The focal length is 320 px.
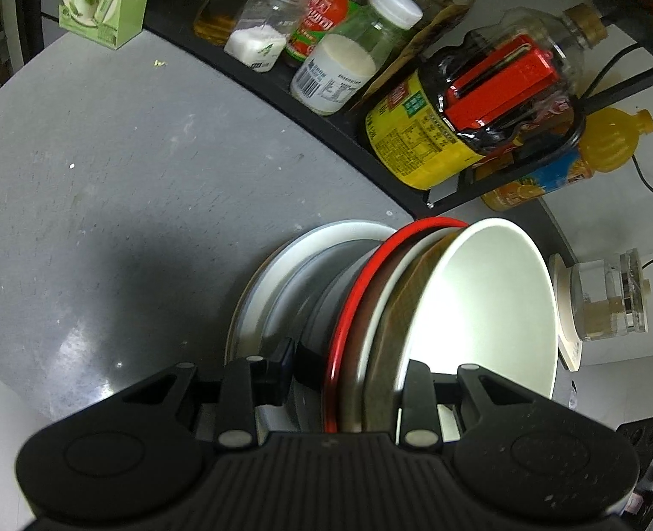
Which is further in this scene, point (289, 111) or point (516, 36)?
point (289, 111)

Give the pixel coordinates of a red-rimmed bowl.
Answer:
(357, 293)

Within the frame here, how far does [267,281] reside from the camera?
167mm

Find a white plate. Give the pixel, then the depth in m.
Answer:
[288,263], 0.177 m

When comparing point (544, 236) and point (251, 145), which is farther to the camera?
point (544, 236)

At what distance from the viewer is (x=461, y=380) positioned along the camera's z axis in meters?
0.086

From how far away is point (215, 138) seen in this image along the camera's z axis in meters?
0.215

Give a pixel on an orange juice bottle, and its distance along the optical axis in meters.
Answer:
[588,155], 0.258 meters

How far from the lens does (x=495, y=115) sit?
200mm

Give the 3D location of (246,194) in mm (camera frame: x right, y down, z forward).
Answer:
(-57, -51, 220)

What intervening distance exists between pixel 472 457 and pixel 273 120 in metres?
0.263

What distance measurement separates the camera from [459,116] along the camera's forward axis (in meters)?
0.196

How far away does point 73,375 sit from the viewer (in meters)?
0.135

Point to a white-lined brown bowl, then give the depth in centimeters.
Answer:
[481,305], 17.6 centimeters

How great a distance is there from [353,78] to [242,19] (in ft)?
0.336

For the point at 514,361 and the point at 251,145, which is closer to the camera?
the point at 514,361

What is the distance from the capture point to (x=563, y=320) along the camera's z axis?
0.421 m

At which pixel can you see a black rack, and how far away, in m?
(332, 126), 0.247 m

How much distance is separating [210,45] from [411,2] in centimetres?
16.2

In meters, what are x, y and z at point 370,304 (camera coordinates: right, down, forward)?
(0.014, 0.012, 0.102)

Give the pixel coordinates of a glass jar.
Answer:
(609, 296)

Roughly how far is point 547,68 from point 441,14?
0.087 meters

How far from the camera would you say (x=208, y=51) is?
209 mm
